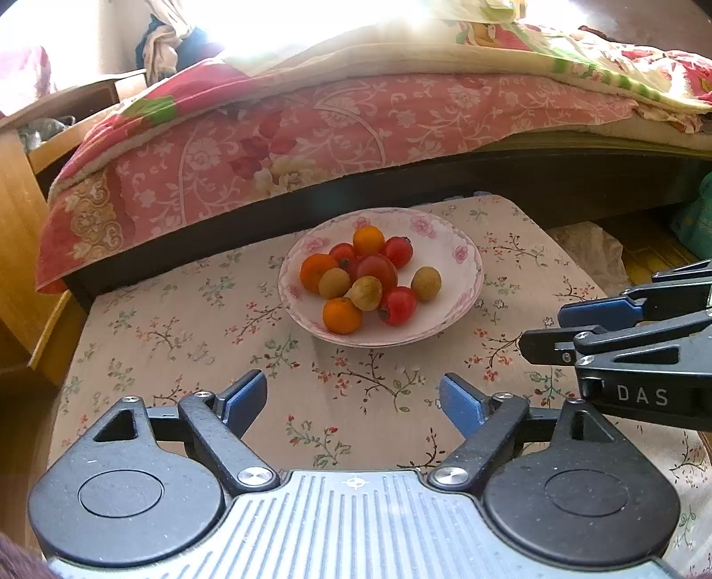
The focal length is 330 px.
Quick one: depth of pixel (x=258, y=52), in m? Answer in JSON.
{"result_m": 0.300}

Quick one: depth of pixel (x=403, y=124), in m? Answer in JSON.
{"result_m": 0.354}

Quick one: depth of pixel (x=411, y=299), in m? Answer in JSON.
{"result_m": 0.264}

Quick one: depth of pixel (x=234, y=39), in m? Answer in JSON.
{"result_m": 1.711}

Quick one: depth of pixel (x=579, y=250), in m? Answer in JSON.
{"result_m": 0.630}

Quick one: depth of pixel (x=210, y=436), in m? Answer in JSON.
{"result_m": 0.074}

